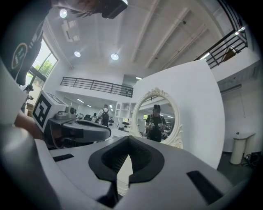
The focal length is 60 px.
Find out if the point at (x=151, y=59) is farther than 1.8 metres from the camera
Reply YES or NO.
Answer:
YES.
